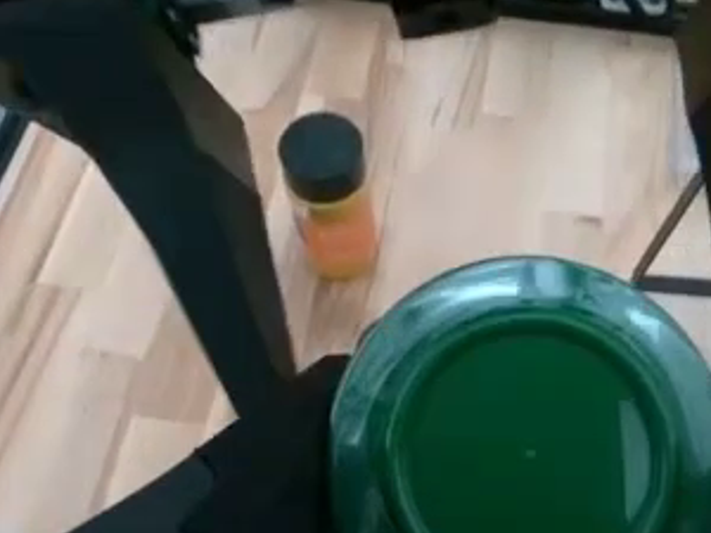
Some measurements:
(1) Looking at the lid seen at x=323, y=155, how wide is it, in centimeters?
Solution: 4.3cm
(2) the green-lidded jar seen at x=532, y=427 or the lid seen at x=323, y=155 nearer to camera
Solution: the green-lidded jar
